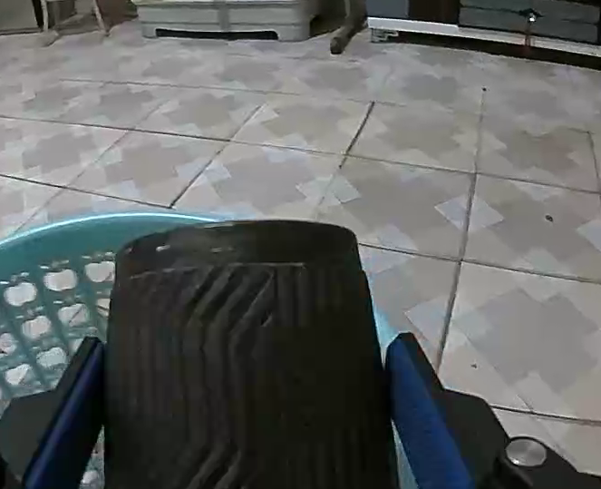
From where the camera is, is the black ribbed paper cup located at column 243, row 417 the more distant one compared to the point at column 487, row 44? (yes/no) No
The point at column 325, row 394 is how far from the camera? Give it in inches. I'd say 3.8 in.
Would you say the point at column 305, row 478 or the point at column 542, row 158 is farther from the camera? I think the point at column 542, row 158.
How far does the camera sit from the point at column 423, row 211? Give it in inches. Approximately 43.3 in.
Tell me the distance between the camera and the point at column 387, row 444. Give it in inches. That's 4.1 in.
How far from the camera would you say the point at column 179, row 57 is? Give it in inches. The camera is 74.2 in from the point at column 179, row 57.
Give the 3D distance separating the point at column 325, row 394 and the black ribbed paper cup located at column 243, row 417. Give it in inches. That's roughly 0.6 in.
